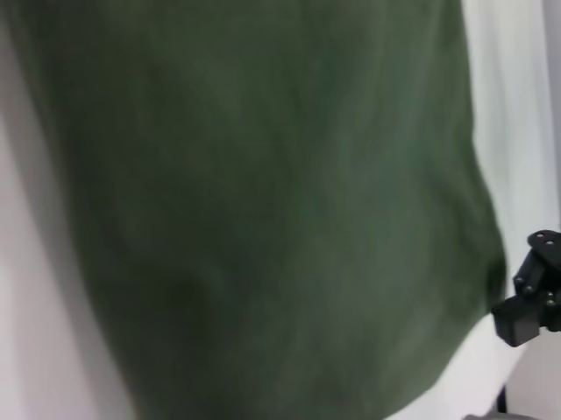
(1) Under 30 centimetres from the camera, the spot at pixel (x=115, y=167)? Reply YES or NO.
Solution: YES.
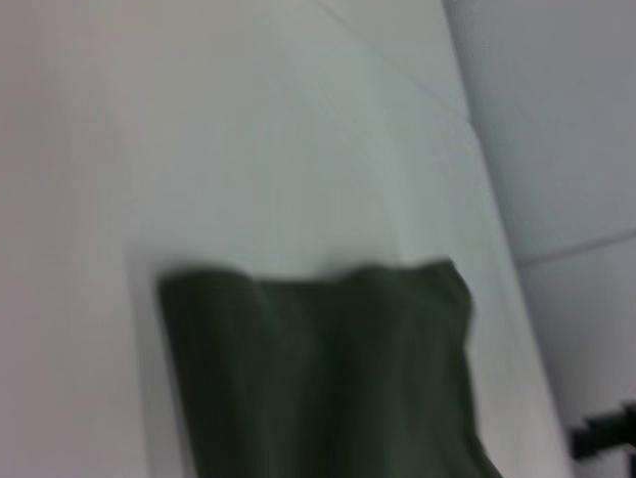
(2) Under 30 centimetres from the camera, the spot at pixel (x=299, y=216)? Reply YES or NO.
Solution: NO.
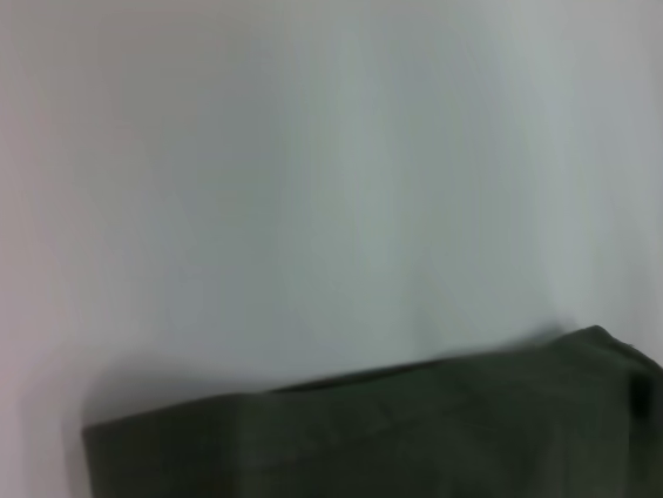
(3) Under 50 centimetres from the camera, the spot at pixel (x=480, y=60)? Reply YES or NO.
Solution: YES.
